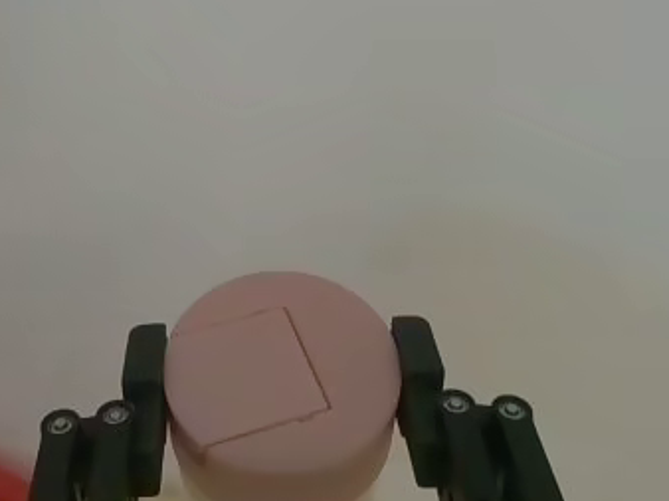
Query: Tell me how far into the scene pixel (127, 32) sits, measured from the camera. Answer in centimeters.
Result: 27.2
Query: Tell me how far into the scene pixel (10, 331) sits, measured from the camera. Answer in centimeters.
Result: 34.3
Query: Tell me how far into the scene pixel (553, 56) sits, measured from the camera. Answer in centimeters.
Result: 23.6
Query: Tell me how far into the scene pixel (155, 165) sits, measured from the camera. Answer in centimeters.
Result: 29.4
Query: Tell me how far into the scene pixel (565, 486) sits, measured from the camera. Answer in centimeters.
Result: 30.9
